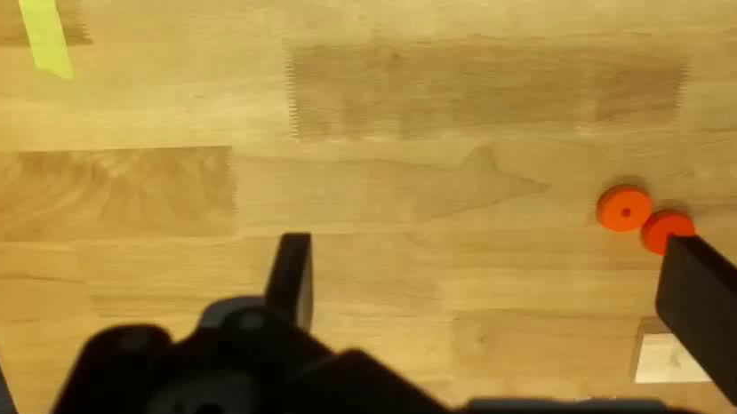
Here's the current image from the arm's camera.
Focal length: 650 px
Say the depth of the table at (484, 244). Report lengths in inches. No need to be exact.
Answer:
approx. 20 inches
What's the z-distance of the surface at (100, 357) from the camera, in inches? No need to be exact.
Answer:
approx. 4 inches
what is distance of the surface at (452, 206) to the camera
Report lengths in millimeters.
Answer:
approx. 494 millimeters
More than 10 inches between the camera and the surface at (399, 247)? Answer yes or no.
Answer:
yes
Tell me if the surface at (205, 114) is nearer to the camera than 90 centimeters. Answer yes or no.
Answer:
yes
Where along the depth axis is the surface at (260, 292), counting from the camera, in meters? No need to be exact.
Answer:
approx. 0.53 meters
